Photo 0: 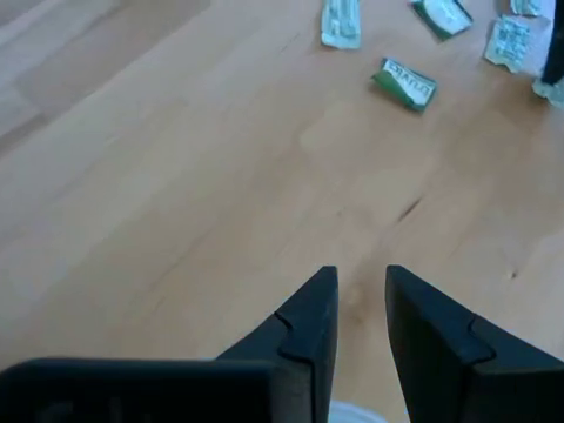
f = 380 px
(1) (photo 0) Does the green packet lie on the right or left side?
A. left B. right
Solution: B.
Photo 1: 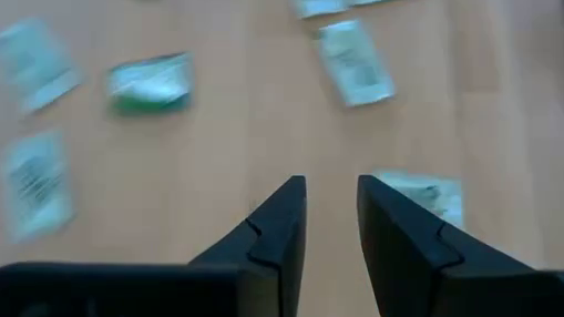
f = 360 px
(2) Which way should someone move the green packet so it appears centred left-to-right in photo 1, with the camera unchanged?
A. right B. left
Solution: A.
